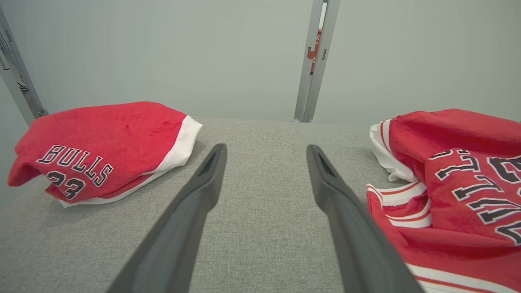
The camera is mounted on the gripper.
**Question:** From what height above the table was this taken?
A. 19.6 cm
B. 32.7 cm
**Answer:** A

